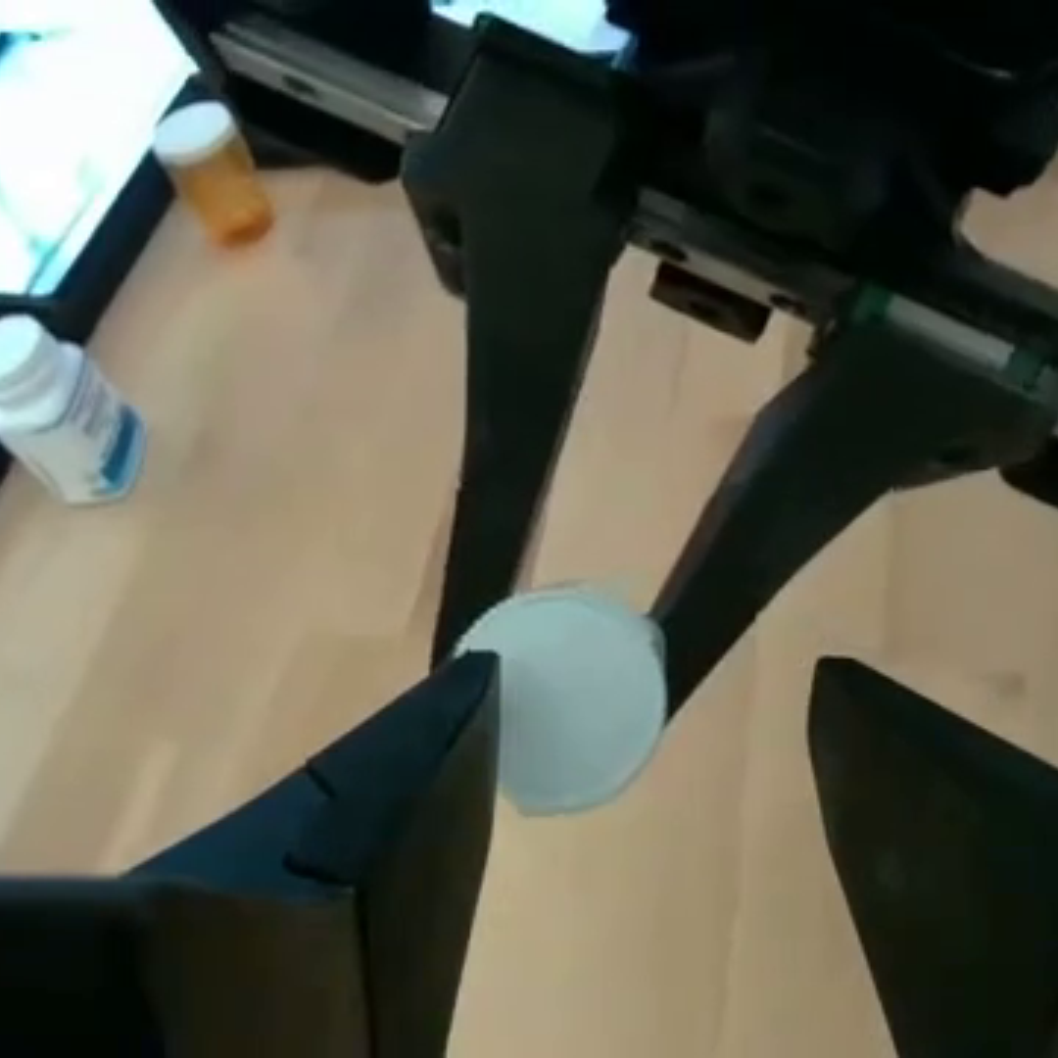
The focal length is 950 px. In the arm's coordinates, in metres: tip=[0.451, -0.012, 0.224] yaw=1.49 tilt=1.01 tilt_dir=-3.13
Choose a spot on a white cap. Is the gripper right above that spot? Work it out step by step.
White cap: pixel (574, 645)
Where the gripper would land: (664, 728)
Offset right in the picture ≈ -0.010 m
Offset up in the picture ≈ 0.008 m
Picture right, in the arm's axes = (cos(yaw), sin(yaw)) = (cos(1.49), sin(1.49)) = (0.081, 0.997)
Picture up, in the arm's axes = (-sin(yaw), cos(yaw)) = (-0.997, 0.081)
Move = offset right * picture right + offset up * picture up = -0.010 * (0.081, 0.997) + 0.008 * (-0.997, 0.081) = (-0.009, -0.009) m
New position = tip + move = (0.451, -0.012) + (-0.009, -0.009) = (0.442, -0.021) m
Distance to move = sqrt((-0.009)^2 + (-0.009)^2) = 0.013 m
Lined up (within 0.02 m)? 0.013 < 0.02, so yes
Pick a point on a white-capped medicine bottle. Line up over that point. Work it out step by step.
White-capped medicine bottle: pixel (66, 424)
Where the gripper would land: (664, 728)
Offset right in the picture ≈ -0.267 m
Offset up in the picture ≈ 0.247 m
Picture right, in the arm's axes = (cos(yaw), sin(yaw)) = (cos(1.49), sin(1.49)) = (0.081, 0.997)
Picture up, in the arm's axes = (-sin(yaw), cos(yaw)) = (-0.997, 0.081)
Move = offset right * picture right + offset up * picture up = -0.267 * (0.081, 0.997) + 0.247 * (-0.997, 0.081) = (-0.268, -0.246) m
New position = tip + move = (0.451, -0.012) + (-0.268, -0.246) = (0.183, -0.258) m
Distance to move = sqrt((-0.268)^2 + (-0.246)^2) = 0.364 m
Lined up to begin with (within 0.02 m)? 0.364 >= 0.02, so no
